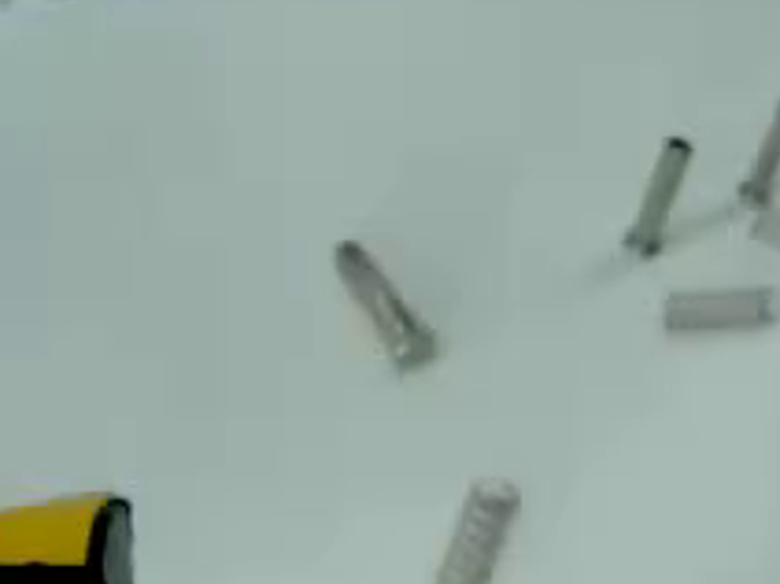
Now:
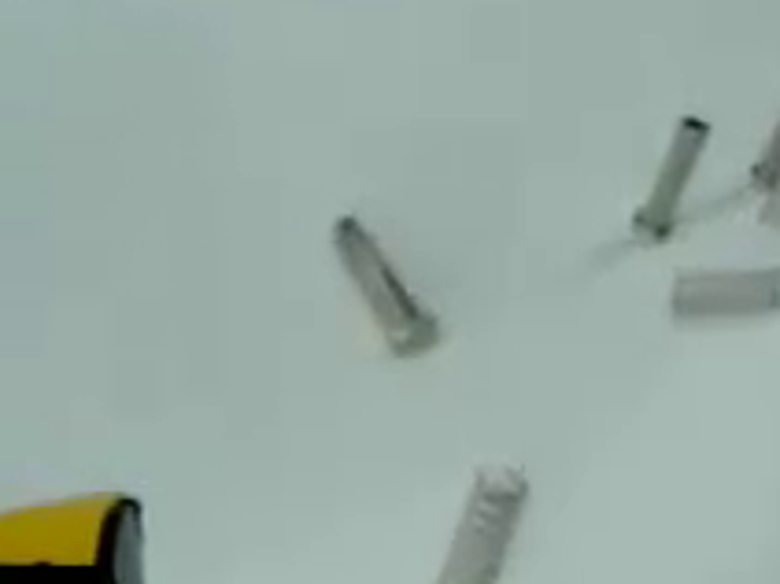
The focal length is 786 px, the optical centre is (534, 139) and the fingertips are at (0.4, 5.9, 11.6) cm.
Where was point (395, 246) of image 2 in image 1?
[393, 266]
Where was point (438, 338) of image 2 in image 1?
[436, 352]
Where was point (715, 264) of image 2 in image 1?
[705, 282]
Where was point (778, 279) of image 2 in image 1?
[766, 297]
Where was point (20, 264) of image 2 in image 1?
[28, 290]
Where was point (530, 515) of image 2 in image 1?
[523, 522]
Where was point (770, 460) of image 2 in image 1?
[762, 468]
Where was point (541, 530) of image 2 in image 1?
[535, 536]
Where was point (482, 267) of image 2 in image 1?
[480, 285]
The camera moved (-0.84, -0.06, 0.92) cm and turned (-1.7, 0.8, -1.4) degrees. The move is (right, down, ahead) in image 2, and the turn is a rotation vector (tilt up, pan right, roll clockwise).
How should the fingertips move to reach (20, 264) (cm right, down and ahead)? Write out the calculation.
Same point in image 1: (28, 290)
Lens distortion: too large to triangulate
Depth by eye ~ 24.5 cm
Right of the camera ~ -19.2 cm
Down from the camera ~ 4.7 cm
Offset = (right, down, depth) - fingertips = (-19.2, 4.7, 24.5) - (0.4, 5.9, 11.6) = (-19.6, -1.2, 12.9) cm
Would the fingertips close on that exact spot? no
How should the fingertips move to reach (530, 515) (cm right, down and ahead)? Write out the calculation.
Same point in image 1: (523, 522)
Lens distortion: large, but it has little effect on this depth
Without the rotation = (523, 522) rotated by (1.7, -0.8, 1.4) degrees = (503, 493)
Shift in x = 503 - 530 = -27 px
Pixels from centre = 503 - 534 = -31 px
Depth = (focal length * move right - pixels from centre * move ahead) / shift = (786 * (-0.84) - (-31) * 0.92) / (-27) = (-660.24 - (-28.52)) / (-27) = -631.72 / (-27) = 23.4 cm
Right of the camera ~ -0.1 cm
Down from the camera ~ 12.2 cm
Offset = (right, down, depth) - fingertips = (-0.1, 12.2, 23.4) - (0.4, 5.9, 11.6) = (-0.5, 6.3, 11.8) cm
Would the fingertips close on that exact spot? no
